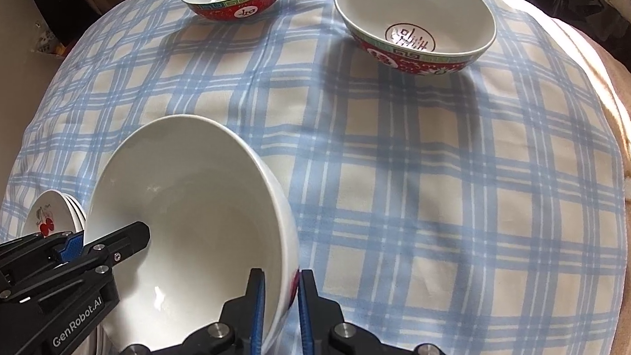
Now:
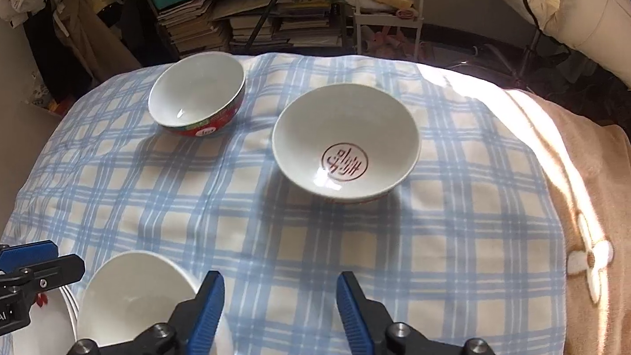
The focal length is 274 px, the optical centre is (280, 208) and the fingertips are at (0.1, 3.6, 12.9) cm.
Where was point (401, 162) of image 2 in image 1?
[475, 39]
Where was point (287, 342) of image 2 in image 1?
[365, 236]
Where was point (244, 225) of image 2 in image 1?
[303, 94]
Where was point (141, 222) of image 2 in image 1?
[169, 108]
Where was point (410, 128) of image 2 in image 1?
[481, 9]
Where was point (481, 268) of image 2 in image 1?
[559, 166]
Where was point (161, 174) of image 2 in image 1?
[193, 59]
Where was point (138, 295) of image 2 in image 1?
[168, 183]
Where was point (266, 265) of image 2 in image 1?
[332, 140]
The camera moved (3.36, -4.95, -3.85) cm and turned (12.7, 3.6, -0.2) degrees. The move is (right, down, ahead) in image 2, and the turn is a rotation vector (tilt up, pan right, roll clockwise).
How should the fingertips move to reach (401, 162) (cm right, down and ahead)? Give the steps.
In image 1: (475, 39)
Lens distortion: too large to triangulate
Estimated depth ≈ 19.8 cm
Right of the camera ≈ 9.5 cm
Down from the camera ≈ -3.6 cm
From the fingertips = (right, down, depth) − fingertips = (9.5, -3.6, 19.8) − (0.1, 3.6, 12.9) = (9.4, -7.2, 6.9) cm
Would the fingertips close on that exact spot? no
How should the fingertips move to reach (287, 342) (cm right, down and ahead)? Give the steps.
In image 1: (365, 236)
Lens distortion: small
Without the rotation = (365, 236) rotated by (-12.7, -3.6, 0.2) degrees = (350, 299)
Shift in x = 350 − 287 = 63 px
Pixels from centre = 350 − 280 = 70 px
Depth = (focal length × move right − pixels from centre × move ahead) ÷ shift = (274 × 3.36 − 70 × (-3.85)) ÷ 63 = (920.64 − (-269.5)) ÷ 63 = 1190.14 ÷ 63 = 18.9 cm
Right of the camera ≈ 0.6 cm
Down from the camera ≈ 10.1 cm
From the fingertips = (right, down, depth) − fingertips = (0.6, 10.1, 18.9) − (0.1, 3.6, 12.9) = (0.5, 6.5, 6.0) cm
Would the fingertips close on that exact spot? no
